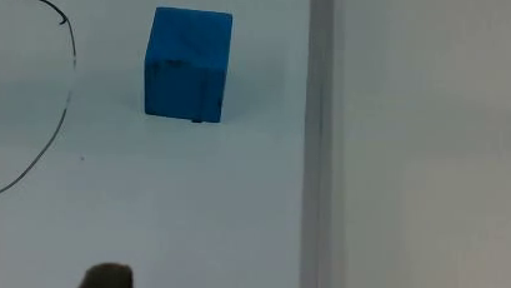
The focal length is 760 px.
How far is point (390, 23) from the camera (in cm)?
55.5
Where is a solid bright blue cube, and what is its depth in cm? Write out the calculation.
Pixel: (186, 58)
Opposite edges: (180, 118), (192, 11)
Size in the image = √((192 - 180)² + (118 - 11)²) = 108 px
True size ≈ 6.8 cm
Distance = focal length · true size / size in the image = 760 · 6.8 / 108 = 47.9 cm
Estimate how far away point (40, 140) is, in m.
0.481
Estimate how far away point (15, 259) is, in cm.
42.5
